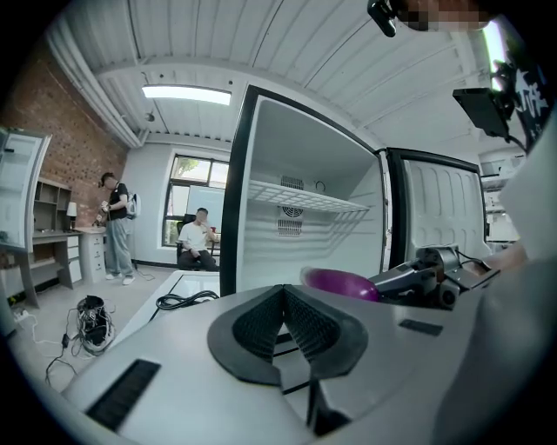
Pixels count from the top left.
Is point 331,189 more in the foreground than point 185,114? Yes or no? yes
what is distance between point 331,189 and point 340,144
Measure in feet. Just the number. 0.7
Work out how much farther point 162,225 lies from the camera than point 340,144 does. Measure in feet. Just the number. 6.8
What's the distance to point 171,142 from the camera position in feet? Just the number. 7.2
What is the depth value of point 285,133 in feet? Just the number. 0.9
what depth is point 211,150 at
Measure in feet. Just the number. 8.9
